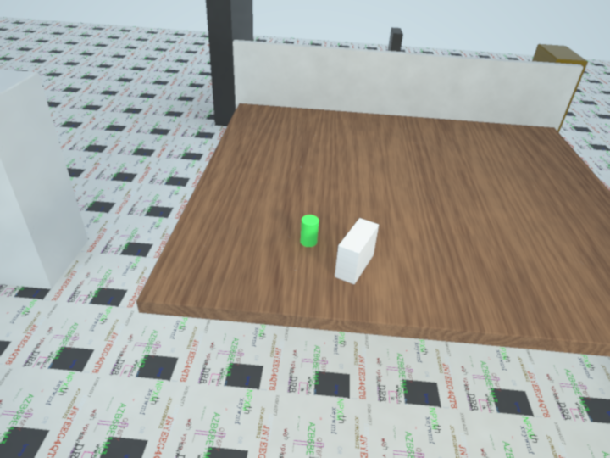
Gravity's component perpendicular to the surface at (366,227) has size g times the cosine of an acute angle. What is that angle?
0 deg

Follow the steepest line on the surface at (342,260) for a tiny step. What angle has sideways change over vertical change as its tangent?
0 deg

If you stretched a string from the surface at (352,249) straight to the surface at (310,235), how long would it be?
5in

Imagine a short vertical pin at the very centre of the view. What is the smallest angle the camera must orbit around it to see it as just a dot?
53 deg

